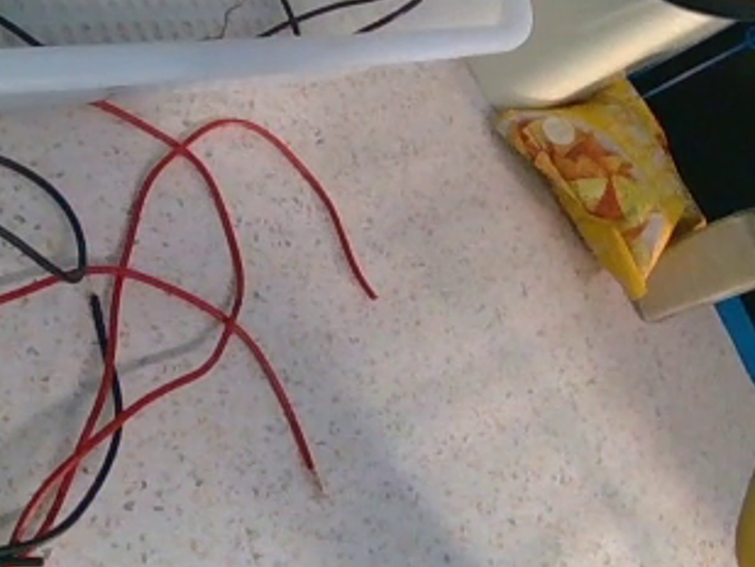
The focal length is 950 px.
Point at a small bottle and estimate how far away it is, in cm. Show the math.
Location: (748, 250)
Opposite edges: (705, 229), (729, 296)
Span in pixels = sqrt((729 - 705)^2 + (296 - 229)^2) = 71 px
Physical span ≈ 4.0 cm
Distance from the camera = focal length * physical span / span in pixels = 950 * 4.0 / 71 = 53.5 cm
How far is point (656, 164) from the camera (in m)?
0.58
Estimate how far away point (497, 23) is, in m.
0.44
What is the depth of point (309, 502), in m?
0.39
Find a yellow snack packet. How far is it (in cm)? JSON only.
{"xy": [602, 152], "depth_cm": 56.9}
